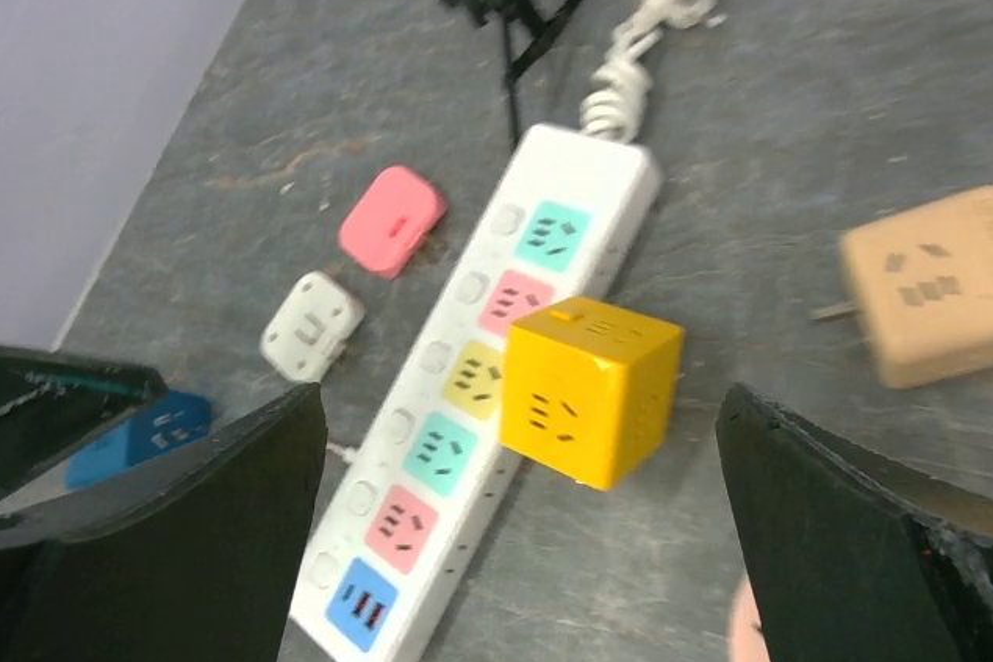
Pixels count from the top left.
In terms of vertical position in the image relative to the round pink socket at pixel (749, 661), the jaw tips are further up.
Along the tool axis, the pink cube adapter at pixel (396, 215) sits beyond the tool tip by 24 cm.
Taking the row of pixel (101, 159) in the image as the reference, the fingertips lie below it.
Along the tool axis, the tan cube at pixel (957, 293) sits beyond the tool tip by 7 cm.
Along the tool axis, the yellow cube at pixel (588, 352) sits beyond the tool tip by 8 cm.
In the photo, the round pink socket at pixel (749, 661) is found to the right of the gripper.
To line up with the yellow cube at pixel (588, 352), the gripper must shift right.
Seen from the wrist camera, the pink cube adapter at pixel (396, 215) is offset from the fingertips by 8 cm to the left.
